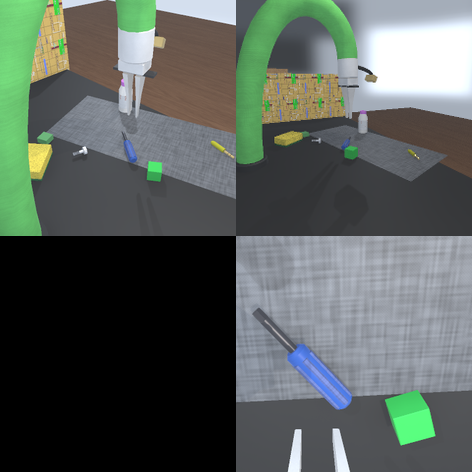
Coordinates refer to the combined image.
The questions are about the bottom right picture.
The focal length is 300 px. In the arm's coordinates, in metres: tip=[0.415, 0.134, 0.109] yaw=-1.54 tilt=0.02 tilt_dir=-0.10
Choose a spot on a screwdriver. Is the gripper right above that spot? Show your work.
Screwdriver: at (309, 366)
Going straight down, the gripper lands at: (314, 361)
Error right in the image ≈ -0.004 m
Error up in the image ≈ -0.002 m
Image right, in the arm's axes = (cos(yaw), sin(yaw)) = (cos(-1.54), sin(-1.54)) = (0.031, -1.000)
Image up, in the arm's axes = (-sin(yaw), cos(yaw)) = (1.000, 0.031)
Move = error right × image right + error up × image up = -0.004 × (0.031, -1.000) + (-0.002) × (1.000, 0.031) = (-0.002, 0.004) m
New position = tip + move = (0.415, 0.134) + (-0.002, 0.004) = (0.413, 0.138) m
Distance to move = √((-0.002)² + 0.004²) = 0.004 m
Lined up (within 0.02 m)? 0.004 < 0.02, so yes
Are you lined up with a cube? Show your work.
Cube: at (410, 417)
Going straight down, the gripper lands at: (314, 361)
Error right in the image ≈ 0.082 m
Error up in the image ≈ -0.048 m
Image right, in the arm's axes = (cos(yaw), sin(yaw)) = (cos(-1.54), sin(-1.54)) = (0.031, -1.000)
Image up, in the arm's axes = (-sin(yaw), cos(yaw)) = (1.000, 0.031)
Move = error right × image right + error up × image up = 0.082 × (0.031, -1.000) + (-0.048) × (1.000, 0.031) = (-0.045, -0.083) m
New position = tip + move = (0.415, 0.134) + (-0.045, -0.083) = (0.370, 0.051) m
Distance to move = √((-0.045)² + (-0.083)²) = 0.094 m
Lined up (within 0.02 m)? 0.094 ≥ 0.02, so no
